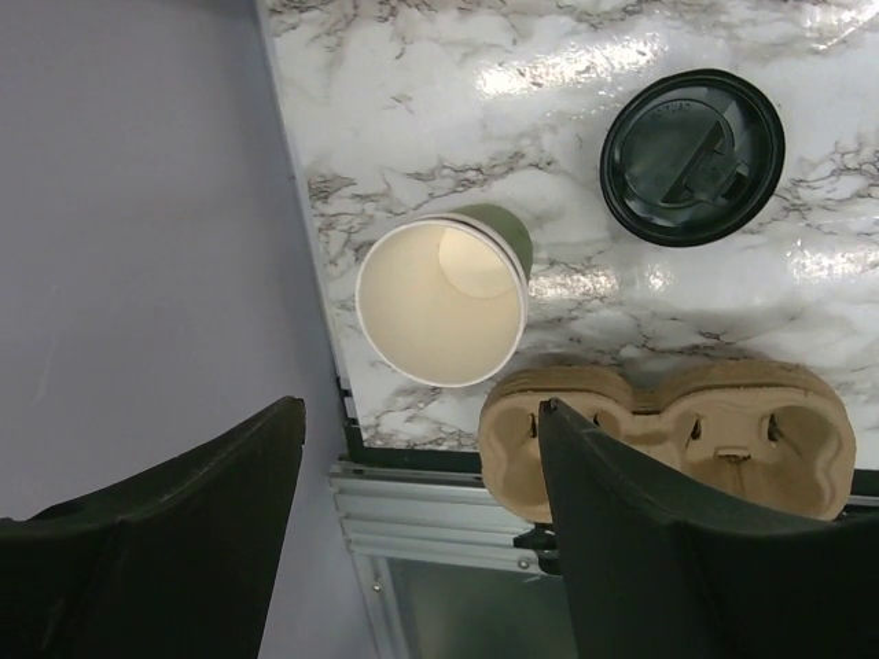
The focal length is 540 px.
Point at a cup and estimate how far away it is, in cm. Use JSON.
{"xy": [441, 295], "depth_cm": 36.7}
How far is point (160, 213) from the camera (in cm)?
32.2
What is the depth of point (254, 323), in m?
0.40
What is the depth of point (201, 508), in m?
0.09
